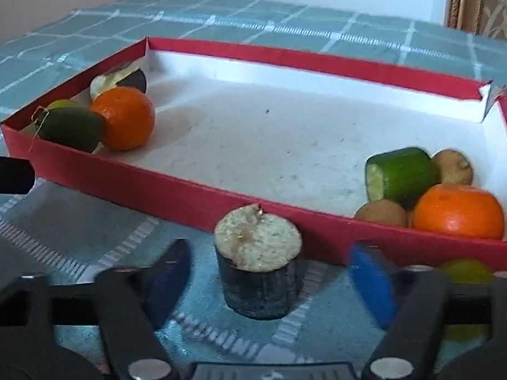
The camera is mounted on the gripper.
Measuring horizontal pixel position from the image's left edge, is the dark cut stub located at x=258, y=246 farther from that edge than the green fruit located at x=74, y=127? Yes
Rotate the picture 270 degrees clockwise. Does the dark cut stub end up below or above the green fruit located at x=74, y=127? Above
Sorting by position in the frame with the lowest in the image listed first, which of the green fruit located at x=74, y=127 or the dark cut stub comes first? The dark cut stub
